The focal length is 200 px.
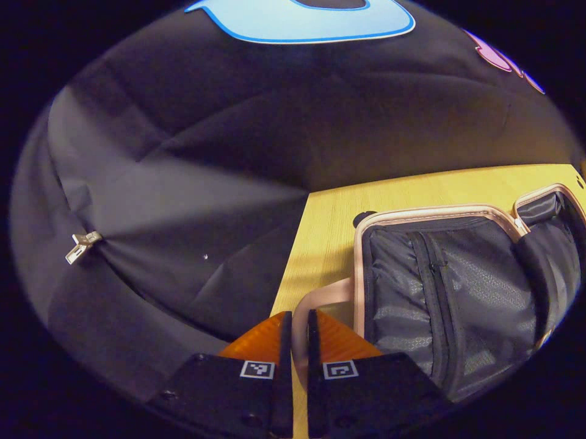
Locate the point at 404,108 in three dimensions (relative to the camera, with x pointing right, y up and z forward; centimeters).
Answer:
(16.9, 19.9, 22.4)

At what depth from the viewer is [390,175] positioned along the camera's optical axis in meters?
0.381

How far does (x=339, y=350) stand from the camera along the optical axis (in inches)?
3.09

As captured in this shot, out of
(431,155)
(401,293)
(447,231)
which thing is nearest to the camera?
(401,293)

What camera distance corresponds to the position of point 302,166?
1.263 ft

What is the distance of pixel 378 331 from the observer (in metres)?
0.136

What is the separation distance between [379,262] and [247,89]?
31.6 centimetres

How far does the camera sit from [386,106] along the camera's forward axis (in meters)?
0.229

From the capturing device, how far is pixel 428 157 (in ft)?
1.000

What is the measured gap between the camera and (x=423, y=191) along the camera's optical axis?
0.344 m

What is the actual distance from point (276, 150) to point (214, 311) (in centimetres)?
43.7

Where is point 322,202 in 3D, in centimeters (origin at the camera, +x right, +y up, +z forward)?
(6.8, 4.4, 45.0)

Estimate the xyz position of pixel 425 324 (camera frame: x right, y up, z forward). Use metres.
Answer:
(0.122, -0.111, 0.127)

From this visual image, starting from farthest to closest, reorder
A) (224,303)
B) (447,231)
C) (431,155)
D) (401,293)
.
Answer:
1. (224,303)
2. (431,155)
3. (447,231)
4. (401,293)

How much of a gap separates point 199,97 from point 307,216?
1.147ft

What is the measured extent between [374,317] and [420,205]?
281 millimetres

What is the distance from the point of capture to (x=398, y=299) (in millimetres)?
158

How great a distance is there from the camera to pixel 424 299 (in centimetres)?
14.7

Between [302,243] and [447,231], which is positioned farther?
[302,243]

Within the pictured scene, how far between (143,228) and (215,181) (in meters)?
0.194

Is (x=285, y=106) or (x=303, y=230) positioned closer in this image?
(x=285, y=106)

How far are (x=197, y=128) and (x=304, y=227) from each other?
1.013ft

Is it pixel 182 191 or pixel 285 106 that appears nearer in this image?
pixel 285 106
